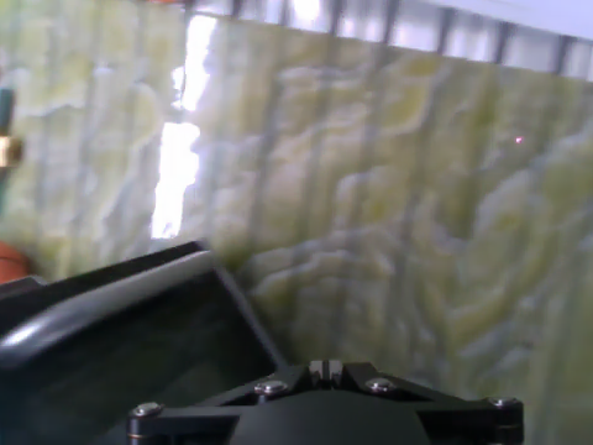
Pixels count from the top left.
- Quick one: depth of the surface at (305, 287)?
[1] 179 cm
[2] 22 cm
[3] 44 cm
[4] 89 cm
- 3
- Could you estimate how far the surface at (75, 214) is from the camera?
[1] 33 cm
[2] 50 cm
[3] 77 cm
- 2
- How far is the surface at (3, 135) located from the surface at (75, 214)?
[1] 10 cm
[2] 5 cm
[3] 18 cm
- 1
